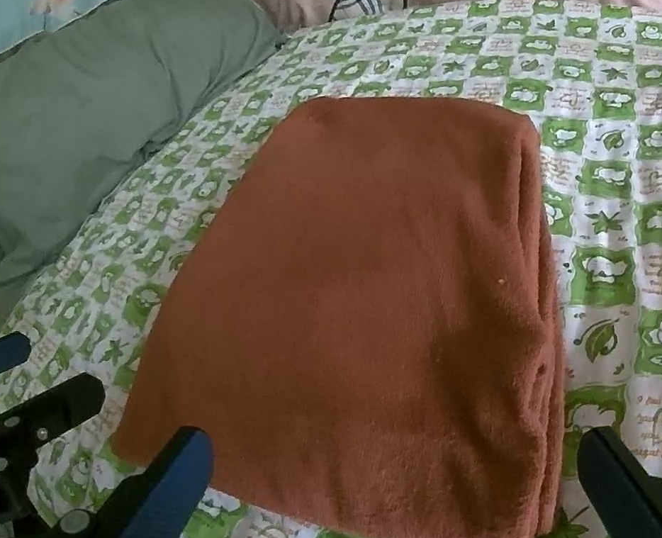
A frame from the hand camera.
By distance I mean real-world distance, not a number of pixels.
Q: I want to know how far point (242, 70) is from point (42, 123). No need to be exact.
A: Around 30 cm
Q: What is the depth value of point (215, 303)? No need to be exact.
A: Around 24 cm
Q: Point (112, 467) to point (92, 35), how far? No need to be exact.
A: Around 58 cm
Q: What's the distance from my viewpoint to point (339, 339)? No need to be exact.
A: Around 19 cm
Q: What's the distance from my viewpoint to point (351, 355)? No need to be exact.
A: Around 19 cm
